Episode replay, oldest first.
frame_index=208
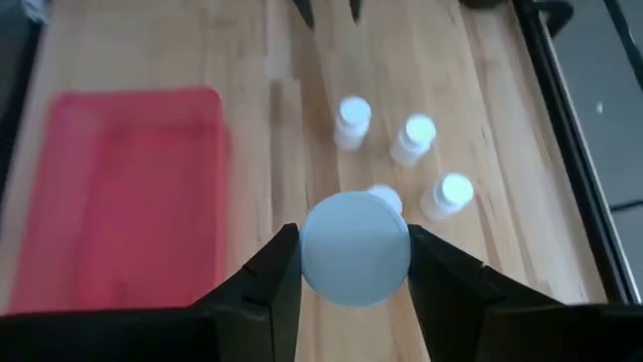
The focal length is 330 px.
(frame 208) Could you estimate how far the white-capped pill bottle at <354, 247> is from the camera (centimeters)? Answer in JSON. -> {"estimate_cm": 9.7}
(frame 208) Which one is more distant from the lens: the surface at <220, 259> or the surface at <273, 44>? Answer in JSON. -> {"estimate": "surface at <273, 44>"}
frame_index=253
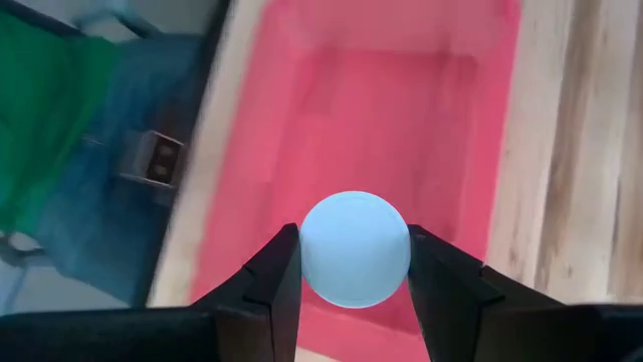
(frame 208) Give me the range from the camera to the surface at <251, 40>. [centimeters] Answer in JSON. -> {"estimate_cm": 48.3}
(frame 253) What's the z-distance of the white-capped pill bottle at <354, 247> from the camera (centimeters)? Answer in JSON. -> {"estimate_cm": 9.9}
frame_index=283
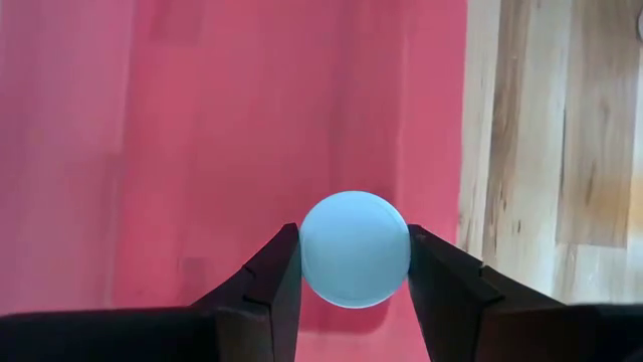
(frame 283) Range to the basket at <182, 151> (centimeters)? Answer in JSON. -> {"estimate_cm": 19.4}
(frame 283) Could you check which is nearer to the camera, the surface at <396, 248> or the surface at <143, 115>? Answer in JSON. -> {"estimate": "surface at <396, 248>"}
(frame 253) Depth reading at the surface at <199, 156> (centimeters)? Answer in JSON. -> {"estimate_cm": 32.3}
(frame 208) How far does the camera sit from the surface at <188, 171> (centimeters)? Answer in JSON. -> {"estimate_cm": 41.3}
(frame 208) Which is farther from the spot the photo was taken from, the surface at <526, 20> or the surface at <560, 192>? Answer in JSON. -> {"estimate": "surface at <526, 20>"}
